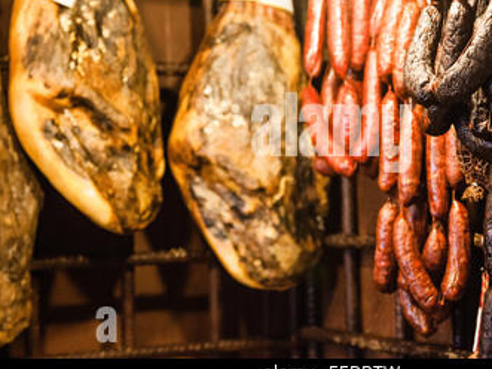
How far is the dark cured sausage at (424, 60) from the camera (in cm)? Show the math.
Edges: (429, 4), (420, 105)
True size ≈ 30.9 cm
Apparent size = √((429 − 420)² + (105 − 4)²) = 101 px
Focal length ≈ 820 px
Depth = focal length × true size / apparent size = 820 × 30.9 / 101 = 250.9 cm
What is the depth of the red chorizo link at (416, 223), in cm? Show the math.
Edges: (407, 205), (421, 251)
True size ≈ 17.9 cm
Apparent size = √((421 − 407)² + (251 − 205)²) = 48 px
Depth = focal length × true size / apparent size = 820 × 17.9 / 48 = 305.8 cm
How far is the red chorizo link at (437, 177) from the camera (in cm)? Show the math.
Edges: (433, 136), (439, 219)
True size ≈ 29.2 cm
Apparent size = √((439 − 433)² + (219 − 136)²) = 83 px
Depth = focal length × true size / apparent size = 820 × 29.2 / 83 = 288.5 cm
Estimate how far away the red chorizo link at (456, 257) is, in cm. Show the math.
Edges: (462, 202), (452, 301)
True size ≈ 33.8 cm
Apparent size = √((462 − 452)² + (301 − 202)²) = 100 px
Depth = focal length × true size / apparent size = 820 × 33.8 / 100 = 277.2 cm
